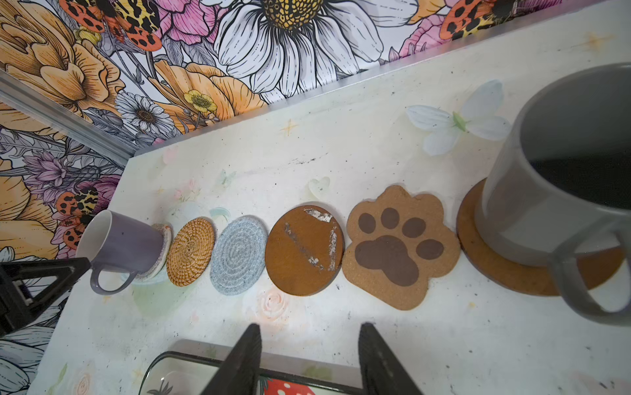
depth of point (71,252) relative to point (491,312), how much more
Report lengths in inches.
14.0
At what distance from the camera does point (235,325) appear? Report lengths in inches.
11.6
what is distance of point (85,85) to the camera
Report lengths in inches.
18.7
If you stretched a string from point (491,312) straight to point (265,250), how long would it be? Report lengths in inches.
9.8
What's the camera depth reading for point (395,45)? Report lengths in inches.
13.9
